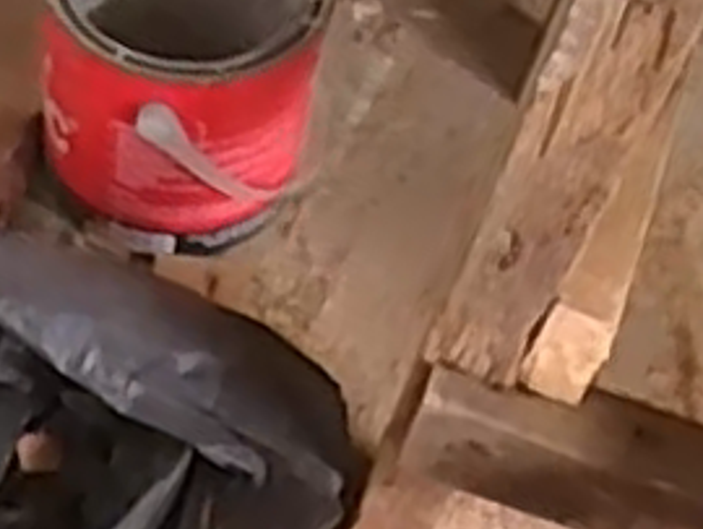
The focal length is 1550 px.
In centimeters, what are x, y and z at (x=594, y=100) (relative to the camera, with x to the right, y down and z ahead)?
(7.8, -5.3, 50.6)

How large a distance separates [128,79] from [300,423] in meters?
0.19

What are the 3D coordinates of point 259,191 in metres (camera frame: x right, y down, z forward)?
(-0.050, -0.039, 0.835)

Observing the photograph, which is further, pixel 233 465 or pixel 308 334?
pixel 308 334

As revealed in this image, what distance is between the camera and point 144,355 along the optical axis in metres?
0.72

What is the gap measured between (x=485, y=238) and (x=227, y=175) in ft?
0.89

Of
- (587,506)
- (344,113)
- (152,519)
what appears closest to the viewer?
(587,506)

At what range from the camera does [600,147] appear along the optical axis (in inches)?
20.47

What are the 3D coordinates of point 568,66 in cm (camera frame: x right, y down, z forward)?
(6.8, -6.3, 49.8)

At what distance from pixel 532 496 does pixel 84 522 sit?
0.24 metres

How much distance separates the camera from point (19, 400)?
2.579 feet

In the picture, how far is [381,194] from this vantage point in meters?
0.93

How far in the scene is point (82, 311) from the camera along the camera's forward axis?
0.72m

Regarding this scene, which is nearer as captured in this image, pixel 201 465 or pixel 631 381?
pixel 201 465

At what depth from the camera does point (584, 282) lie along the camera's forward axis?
0.59 meters

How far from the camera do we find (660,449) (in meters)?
0.63

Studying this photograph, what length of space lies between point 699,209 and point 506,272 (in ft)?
1.31

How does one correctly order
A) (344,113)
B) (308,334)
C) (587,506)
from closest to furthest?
(587,506), (308,334), (344,113)

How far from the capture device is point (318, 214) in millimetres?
904

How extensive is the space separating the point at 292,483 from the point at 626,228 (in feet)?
0.72

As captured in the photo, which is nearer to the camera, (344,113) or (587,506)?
(587,506)

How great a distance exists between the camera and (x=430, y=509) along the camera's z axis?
72.0 cm

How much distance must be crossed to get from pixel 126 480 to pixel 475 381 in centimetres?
20.9
